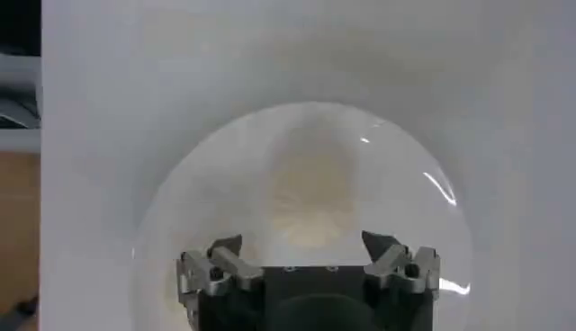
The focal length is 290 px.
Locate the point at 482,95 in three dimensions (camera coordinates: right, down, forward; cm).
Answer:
(19.9, -7.6, 29.9)

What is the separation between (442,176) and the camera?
27.9 centimetres

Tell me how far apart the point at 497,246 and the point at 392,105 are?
7.40 inches

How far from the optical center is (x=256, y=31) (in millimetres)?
264

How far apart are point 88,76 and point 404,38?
11.36 inches

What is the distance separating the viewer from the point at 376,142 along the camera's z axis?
10.57 inches

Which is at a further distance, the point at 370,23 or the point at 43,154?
the point at 370,23

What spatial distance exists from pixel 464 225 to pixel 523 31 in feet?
0.696

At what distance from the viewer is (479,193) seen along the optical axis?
0.992ft

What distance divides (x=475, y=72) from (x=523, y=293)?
9.58 inches

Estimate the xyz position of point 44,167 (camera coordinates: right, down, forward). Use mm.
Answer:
(-203, -2, 240)

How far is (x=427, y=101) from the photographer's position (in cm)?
29.1

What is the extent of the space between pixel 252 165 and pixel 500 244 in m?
0.275

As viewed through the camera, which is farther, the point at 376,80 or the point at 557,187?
the point at 557,187

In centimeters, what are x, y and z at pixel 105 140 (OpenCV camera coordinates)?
(-15.6, -2.5, 24.7)

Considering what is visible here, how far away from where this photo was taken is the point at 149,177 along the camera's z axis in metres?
0.253

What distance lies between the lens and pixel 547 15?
1.003 feet

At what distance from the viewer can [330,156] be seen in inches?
10.54

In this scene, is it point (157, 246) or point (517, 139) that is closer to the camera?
point (157, 246)

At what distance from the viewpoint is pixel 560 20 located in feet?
1.011

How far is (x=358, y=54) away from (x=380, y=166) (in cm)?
10.9
